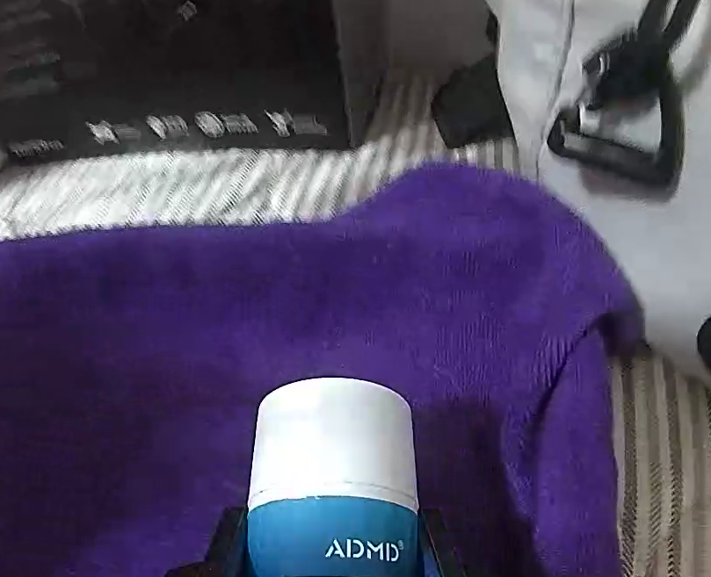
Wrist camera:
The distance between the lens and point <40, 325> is 17.9 centimetres.
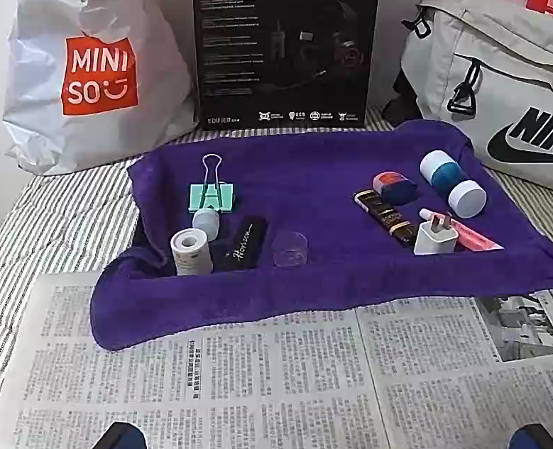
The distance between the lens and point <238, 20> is 46.6 centimetres.
